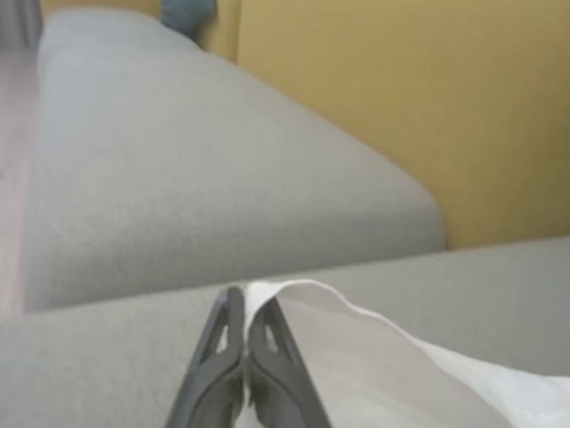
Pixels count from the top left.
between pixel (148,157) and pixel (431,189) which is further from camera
Pixel (431,189)
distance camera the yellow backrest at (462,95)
About 64.5 cm
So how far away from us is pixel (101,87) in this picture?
About 80.6 cm
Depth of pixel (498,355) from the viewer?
About 27.3 cm
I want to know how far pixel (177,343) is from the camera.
About 25.2 cm
